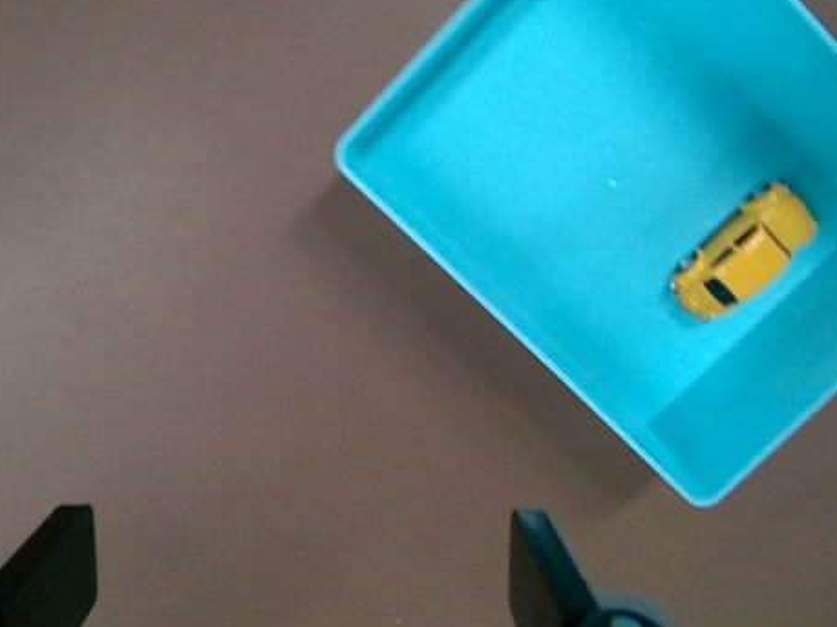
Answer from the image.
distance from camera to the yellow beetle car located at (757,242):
48 cm
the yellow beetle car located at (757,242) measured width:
5 cm
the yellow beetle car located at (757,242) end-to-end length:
11 cm
